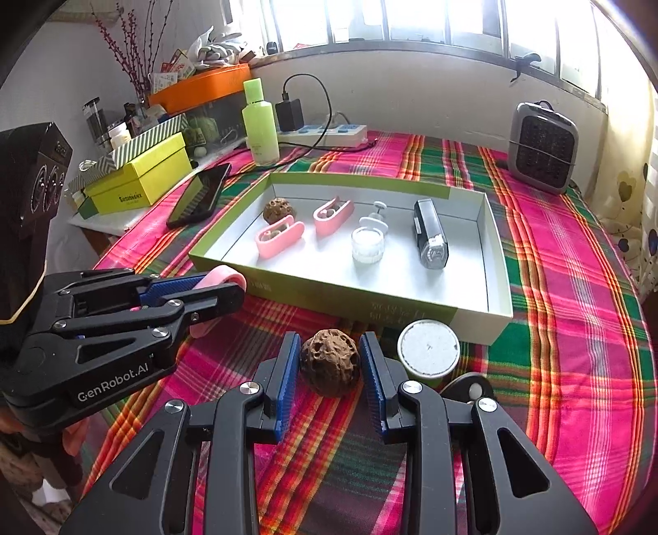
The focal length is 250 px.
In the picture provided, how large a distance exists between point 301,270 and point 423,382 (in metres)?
0.132

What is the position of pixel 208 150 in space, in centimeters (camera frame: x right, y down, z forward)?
(-30.0, -31.7, 53.5)

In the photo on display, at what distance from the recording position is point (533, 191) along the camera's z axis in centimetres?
27.4

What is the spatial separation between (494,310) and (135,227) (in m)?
0.482

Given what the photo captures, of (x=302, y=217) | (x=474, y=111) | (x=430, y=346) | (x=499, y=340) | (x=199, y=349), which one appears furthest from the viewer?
(x=474, y=111)

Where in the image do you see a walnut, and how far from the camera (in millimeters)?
(330,362), 102 millimeters

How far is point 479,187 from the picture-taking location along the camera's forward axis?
277mm

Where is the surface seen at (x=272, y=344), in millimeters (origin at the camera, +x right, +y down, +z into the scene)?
(-37, 47, 167)

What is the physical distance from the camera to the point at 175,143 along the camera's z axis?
0.396m

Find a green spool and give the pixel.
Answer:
(428, 356)

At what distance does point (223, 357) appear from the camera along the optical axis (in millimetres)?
163

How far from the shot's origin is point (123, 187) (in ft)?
1.154

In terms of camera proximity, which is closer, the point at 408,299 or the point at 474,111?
the point at 408,299

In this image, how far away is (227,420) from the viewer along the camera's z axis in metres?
0.061

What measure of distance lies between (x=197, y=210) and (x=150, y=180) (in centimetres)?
19.0

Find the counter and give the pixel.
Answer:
(576, 329)

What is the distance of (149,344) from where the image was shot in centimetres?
7.6

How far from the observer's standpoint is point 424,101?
1.462 ft

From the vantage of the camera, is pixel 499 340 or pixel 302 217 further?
pixel 302 217

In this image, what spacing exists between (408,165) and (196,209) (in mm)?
308
